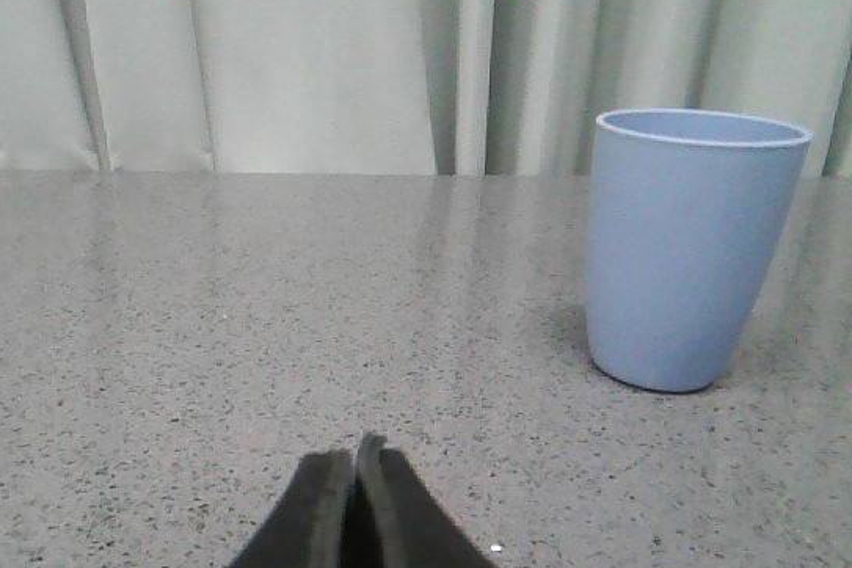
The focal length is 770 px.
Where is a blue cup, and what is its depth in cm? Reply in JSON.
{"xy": [691, 245], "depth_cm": 28.6}
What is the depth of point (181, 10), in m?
0.62
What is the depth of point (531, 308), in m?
0.41
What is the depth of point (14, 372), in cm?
33.0
